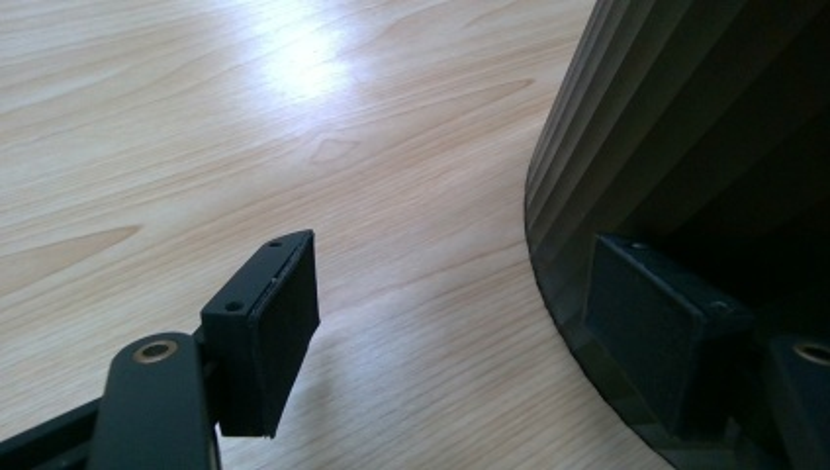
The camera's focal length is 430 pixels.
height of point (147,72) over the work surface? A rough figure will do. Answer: 0.00m
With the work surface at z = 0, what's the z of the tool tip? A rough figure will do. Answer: 0.03m
